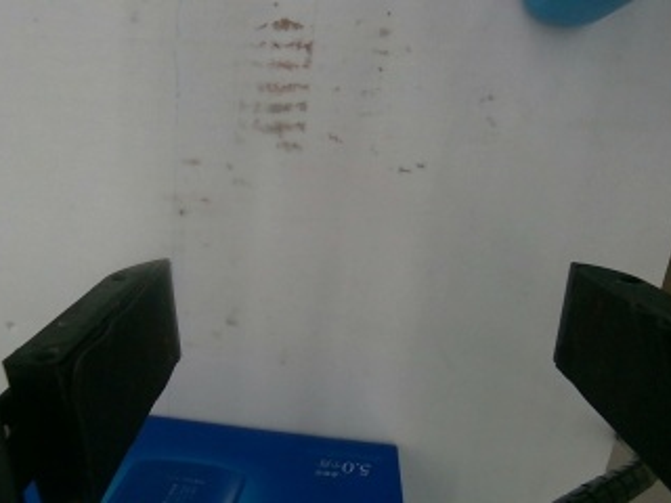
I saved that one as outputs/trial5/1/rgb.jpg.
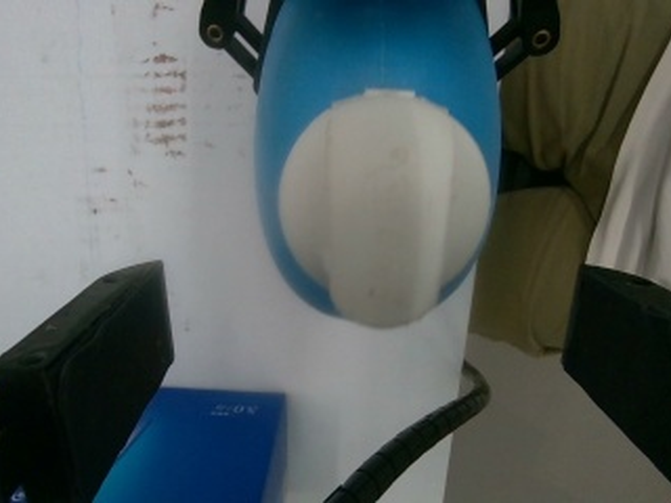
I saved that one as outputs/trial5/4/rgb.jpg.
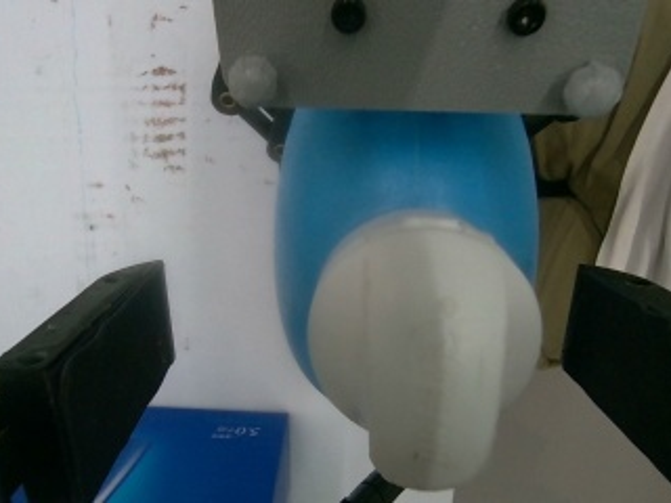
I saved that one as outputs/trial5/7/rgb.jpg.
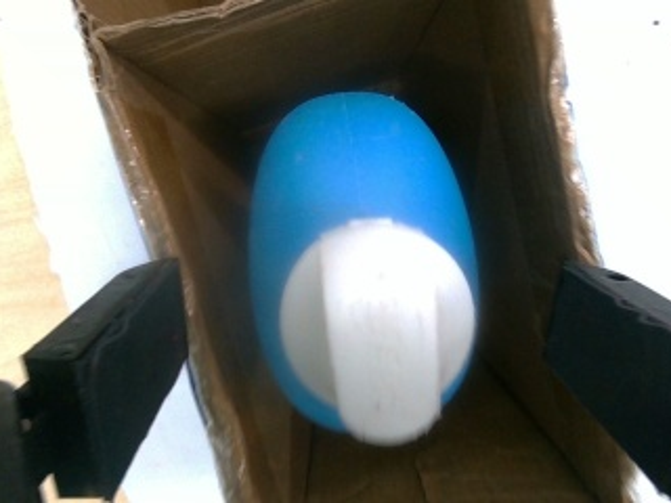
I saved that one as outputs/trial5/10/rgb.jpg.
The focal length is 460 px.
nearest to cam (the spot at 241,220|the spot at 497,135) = spot at 497,135
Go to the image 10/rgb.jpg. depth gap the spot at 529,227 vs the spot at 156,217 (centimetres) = 2
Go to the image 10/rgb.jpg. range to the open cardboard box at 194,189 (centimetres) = 13
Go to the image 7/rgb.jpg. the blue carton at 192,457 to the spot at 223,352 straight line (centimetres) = 8
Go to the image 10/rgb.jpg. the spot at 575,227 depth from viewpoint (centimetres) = 10
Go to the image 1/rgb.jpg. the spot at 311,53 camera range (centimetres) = 25
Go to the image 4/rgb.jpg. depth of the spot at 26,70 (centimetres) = 32
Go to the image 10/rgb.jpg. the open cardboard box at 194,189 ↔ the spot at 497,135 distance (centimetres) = 9
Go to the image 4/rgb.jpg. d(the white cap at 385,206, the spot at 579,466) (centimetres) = 133
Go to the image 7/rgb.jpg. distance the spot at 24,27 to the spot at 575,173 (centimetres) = 49
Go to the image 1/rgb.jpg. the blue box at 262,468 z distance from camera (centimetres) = 27
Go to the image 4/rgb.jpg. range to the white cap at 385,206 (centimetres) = 6
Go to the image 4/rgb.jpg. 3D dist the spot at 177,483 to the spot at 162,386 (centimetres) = 12
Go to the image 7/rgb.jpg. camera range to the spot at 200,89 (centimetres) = 31
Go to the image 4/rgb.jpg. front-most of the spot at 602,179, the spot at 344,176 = spot at 344,176
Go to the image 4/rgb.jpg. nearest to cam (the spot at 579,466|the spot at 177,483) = spot at 177,483
